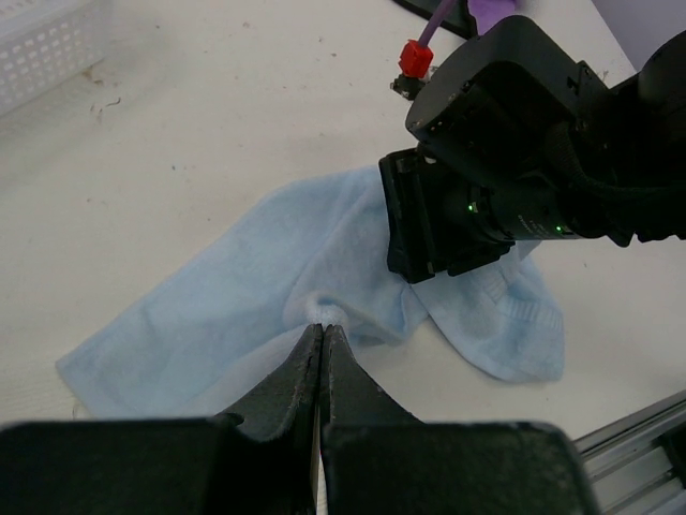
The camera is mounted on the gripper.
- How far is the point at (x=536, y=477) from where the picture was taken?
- Looks like 3.1 centimetres.
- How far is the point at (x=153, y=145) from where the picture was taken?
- Looks like 39.9 centimetres.
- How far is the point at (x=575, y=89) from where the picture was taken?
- Looks like 18.8 centimetres.
